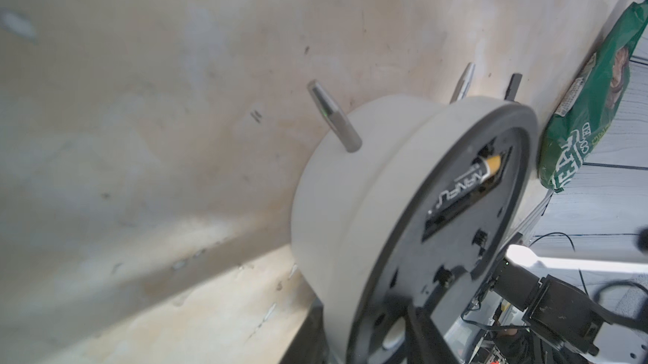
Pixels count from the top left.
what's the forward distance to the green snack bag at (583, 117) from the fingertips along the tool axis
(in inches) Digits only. 10
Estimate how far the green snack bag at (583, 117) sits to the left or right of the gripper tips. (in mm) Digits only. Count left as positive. -281
